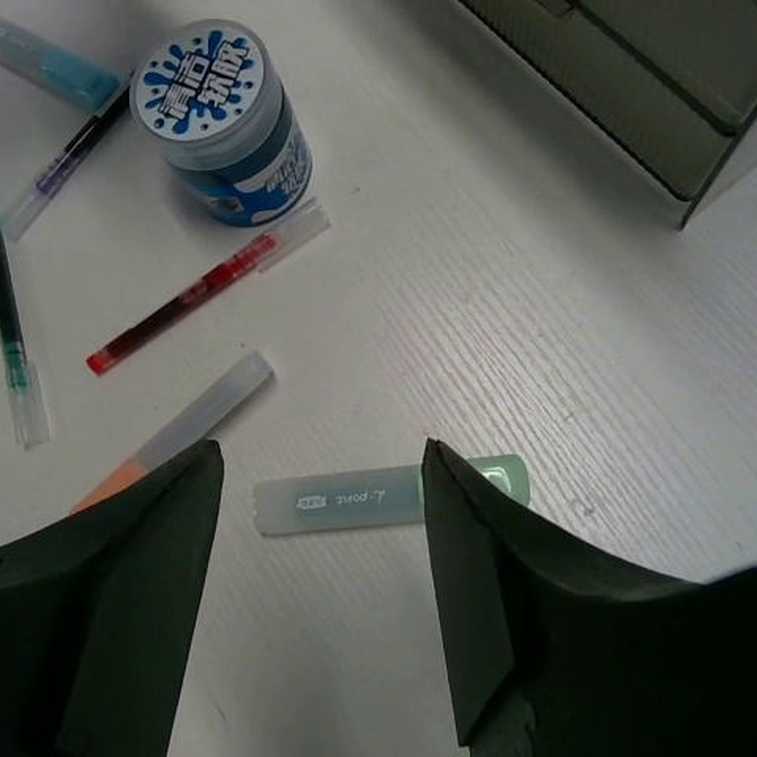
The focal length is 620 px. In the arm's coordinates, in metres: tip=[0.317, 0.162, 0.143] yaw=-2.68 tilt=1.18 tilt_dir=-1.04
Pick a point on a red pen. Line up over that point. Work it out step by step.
Red pen: pixel (303, 221)
Going straight down, the gripper lands at: (381, 504)
Offset right in the picture ≈ -0.038 m
Offset up in the picture ≈ 0.139 m
Picture right, in the arm's axes = (cos(yaw), sin(yaw)) = (cos(-2.68), sin(-2.68)) = (-0.895, -0.445)
Picture up, in the arm's axes = (-sin(yaw), cos(yaw)) = (0.445, -0.895)
Move = offset right × picture right + offset up × picture up = -0.038 × (-0.895, -0.445) + 0.139 × (0.445, -0.895) = (0.096, -0.107) m
New position = tip + move = (0.317, 0.162) + (0.096, -0.107) = (0.413, 0.055) m
Distance to move = √(0.096² + (-0.107)²) = 0.144 m
Lined up before the move (within 0.02 m)? 0.144 ≥ 0.02, so no
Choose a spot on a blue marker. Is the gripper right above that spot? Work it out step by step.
Blue marker: pixel (60, 71)
Going straight down, the gripper lands at: (381, 504)
Offset right in the picture ≈ -0.181 m
Offset up in the picture ≈ 0.244 m
Picture right, in the arm's axes = (cos(yaw), sin(yaw)) = (cos(-2.68), sin(-2.68)) = (-0.895, -0.445)
Picture up, in the arm's axes = (-sin(yaw), cos(yaw)) = (0.445, -0.895)
Move = offset right × picture right + offset up × picture up = -0.181 × (-0.895, -0.445) + 0.244 × (0.445, -0.895) = (0.271, -0.138) m
New position = tip + move = (0.317, 0.162) + (0.271, -0.138) = (0.588, 0.024) m
Distance to move = √(0.271² + (-0.138)²) = 0.304 m
Lined up (within 0.02 m)? 0.304 ≥ 0.02, so no
